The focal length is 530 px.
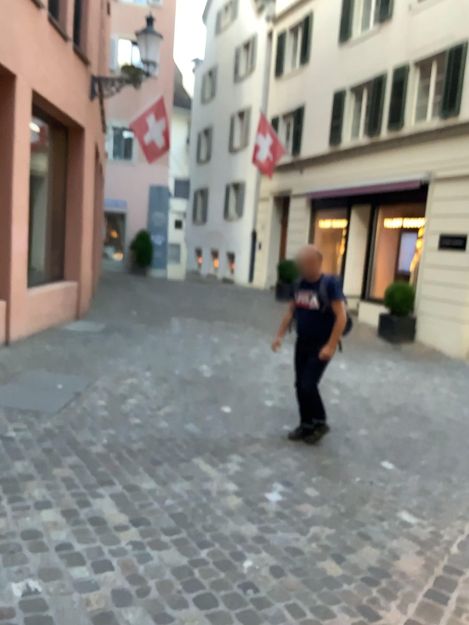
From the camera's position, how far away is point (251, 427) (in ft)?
14.4

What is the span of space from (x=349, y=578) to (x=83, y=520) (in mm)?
1299

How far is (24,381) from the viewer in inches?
181

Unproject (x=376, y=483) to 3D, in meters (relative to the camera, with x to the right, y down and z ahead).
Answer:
(1.02, 1.28, 3.80)

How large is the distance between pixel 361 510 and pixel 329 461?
77 cm

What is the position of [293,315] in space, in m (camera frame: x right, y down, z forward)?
(0.49, 0.08, 4.35)

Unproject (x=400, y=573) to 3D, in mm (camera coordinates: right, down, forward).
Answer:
(814, 1307, 2578)

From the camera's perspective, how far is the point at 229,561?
243 cm

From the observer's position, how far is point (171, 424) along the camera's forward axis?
167 inches

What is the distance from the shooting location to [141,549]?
2410mm

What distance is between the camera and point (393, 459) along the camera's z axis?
4.48 meters

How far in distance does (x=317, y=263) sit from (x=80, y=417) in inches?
87.4

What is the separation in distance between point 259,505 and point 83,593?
4.22 feet

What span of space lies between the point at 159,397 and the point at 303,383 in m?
1.37

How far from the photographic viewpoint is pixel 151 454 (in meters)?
3.61

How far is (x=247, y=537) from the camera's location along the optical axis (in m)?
2.69

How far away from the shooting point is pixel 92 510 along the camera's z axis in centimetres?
270
